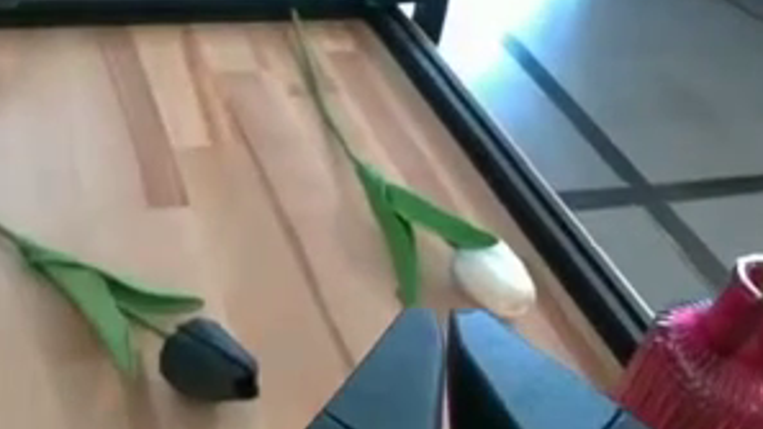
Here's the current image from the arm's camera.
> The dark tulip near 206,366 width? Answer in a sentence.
To fit around the dark tulip near 206,366, the fingers should spread 4.1 centimeters.
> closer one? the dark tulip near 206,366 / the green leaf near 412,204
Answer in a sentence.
For the dark tulip near 206,366 versus the green leaf near 412,204, closer to the camera is the dark tulip.
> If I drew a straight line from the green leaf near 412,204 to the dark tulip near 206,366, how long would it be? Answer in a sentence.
The green leaf near 412,204 and the dark tulip near 206,366 are 15.9 centimeters apart.
